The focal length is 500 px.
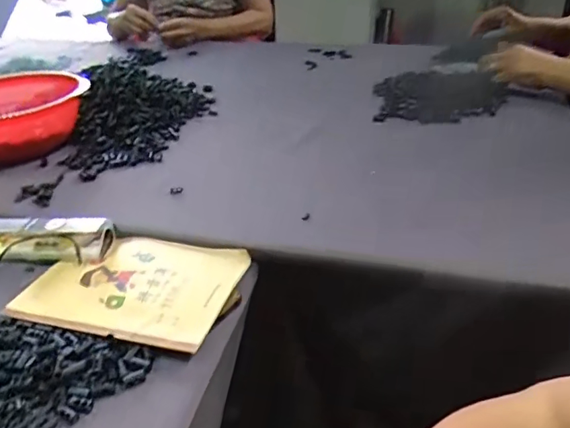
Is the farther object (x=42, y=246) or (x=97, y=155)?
(x=97, y=155)

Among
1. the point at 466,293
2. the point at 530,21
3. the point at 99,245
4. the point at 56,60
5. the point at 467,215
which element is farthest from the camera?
the point at 56,60

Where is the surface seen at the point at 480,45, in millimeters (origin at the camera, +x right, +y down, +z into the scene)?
(398, -343, 1056)

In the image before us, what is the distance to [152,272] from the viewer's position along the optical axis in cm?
50.9

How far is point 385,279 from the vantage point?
50.3 cm

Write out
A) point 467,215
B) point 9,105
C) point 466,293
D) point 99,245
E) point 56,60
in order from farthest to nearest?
point 56,60, point 467,215, point 9,105, point 99,245, point 466,293

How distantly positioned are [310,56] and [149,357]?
36.42 inches

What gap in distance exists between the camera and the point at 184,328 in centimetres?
44.3

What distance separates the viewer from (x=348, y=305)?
1.995ft

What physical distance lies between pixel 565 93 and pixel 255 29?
40.44 inches

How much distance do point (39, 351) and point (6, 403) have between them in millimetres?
52

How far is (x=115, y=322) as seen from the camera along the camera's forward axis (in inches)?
17.89

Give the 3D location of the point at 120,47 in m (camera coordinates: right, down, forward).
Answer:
(-0.472, -0.478, 1.417)

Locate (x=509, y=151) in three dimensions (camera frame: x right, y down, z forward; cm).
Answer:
(38.0, -10.7, 88.1)

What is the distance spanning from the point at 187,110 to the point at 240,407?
1.680ft

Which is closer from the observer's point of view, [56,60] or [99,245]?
[99,245]

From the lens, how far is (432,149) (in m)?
0.869

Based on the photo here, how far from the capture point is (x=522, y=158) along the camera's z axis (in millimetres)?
885

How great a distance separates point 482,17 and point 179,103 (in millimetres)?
695

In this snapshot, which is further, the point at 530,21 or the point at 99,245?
the point at 530,21

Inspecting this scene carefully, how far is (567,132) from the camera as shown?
0.876 meters

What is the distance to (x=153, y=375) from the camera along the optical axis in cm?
41.5

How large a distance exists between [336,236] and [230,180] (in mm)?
231
